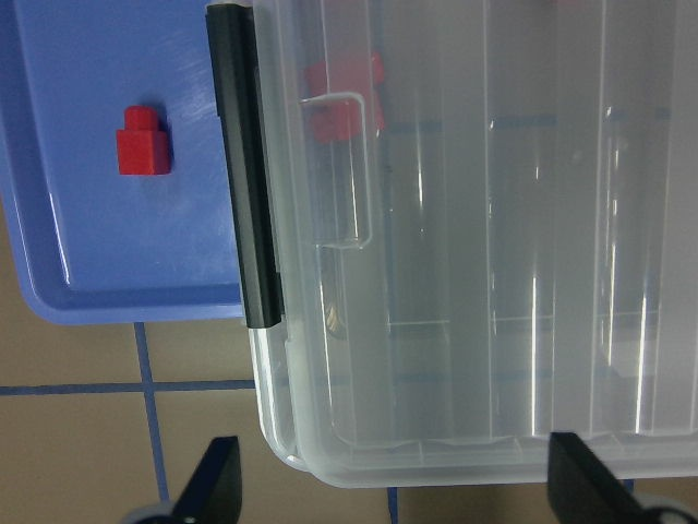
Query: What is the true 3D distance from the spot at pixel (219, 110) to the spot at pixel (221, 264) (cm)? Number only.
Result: 22.2
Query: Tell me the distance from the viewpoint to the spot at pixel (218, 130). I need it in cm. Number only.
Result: 44.5
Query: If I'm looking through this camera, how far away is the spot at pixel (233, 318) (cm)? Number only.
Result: 48.3
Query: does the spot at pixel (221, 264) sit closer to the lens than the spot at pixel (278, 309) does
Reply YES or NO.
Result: NO
